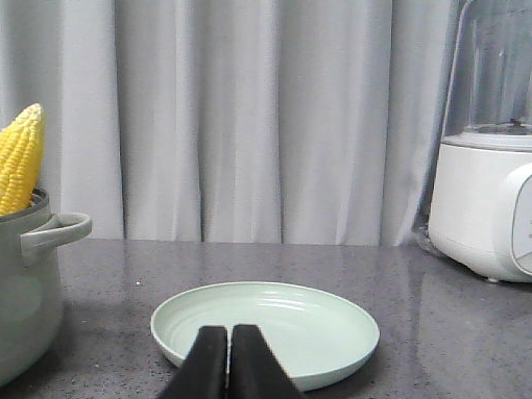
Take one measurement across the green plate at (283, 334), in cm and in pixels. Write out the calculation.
Actual size ~ 19.6 cm
Endpoints: (155, 309), (372, 352)
Size in the image = sqrt((372 - 155)**2 + (352 - 309)**2) = 221 px
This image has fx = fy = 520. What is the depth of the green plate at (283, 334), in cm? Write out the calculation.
Depth = focal length * actual size / size in the image = 520 * 19.6 / 221 = 46.1 cm
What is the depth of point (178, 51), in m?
0.747
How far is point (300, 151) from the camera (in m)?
0.806
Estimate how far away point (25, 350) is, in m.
0.379
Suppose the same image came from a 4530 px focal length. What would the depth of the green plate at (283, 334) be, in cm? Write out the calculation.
Depth = focal length * actual size / size in the image = 4530 * 19.6 / 221 = 401.8 cm
